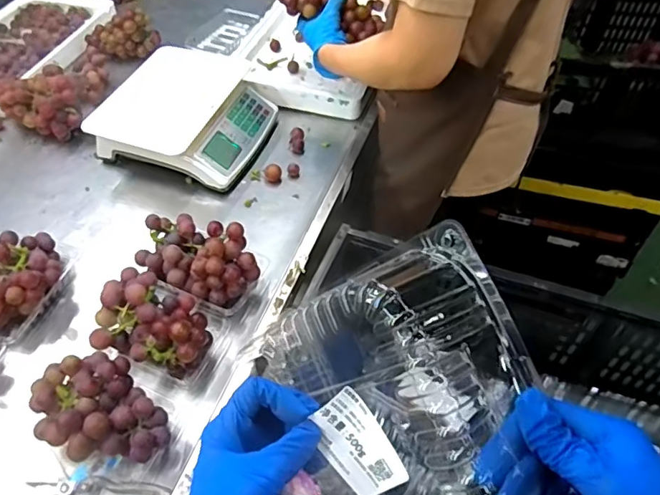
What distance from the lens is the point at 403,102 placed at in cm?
88.4

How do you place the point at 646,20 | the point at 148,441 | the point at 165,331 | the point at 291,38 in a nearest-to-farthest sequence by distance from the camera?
the point at 148,441 → the point at 165,331 → the point at 291,38 → the point at 646,20

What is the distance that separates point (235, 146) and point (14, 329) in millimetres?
465

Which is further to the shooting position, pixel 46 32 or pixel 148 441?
pixel 46 32

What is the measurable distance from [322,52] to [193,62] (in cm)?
26.6

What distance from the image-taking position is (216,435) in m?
0.275

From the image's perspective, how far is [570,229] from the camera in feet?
4.825

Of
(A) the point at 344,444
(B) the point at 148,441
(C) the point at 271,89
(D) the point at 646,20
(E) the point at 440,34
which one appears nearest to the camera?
(A) the point at 344,444

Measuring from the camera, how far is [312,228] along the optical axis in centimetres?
79.3

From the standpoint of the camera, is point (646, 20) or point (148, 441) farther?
point (646, 20)

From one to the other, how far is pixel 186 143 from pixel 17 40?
689mm

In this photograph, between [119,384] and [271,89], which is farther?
[271,89]

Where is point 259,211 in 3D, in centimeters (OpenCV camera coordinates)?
(-12.5, -5.9, 84.8)

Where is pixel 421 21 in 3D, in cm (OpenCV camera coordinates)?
(10.7, -28.3, 68.0)

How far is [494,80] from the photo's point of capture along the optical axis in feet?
2.620

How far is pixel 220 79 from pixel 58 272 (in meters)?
0.458

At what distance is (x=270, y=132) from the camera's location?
0.968m

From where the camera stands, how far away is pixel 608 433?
27.5cm

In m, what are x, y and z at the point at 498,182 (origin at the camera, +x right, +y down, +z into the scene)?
(0.281, -0.111, 0.946)

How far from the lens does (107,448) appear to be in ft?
1.761

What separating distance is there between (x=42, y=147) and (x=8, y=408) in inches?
21.46

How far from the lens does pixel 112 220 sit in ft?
2.709

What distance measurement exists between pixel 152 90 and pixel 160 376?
53.4cm
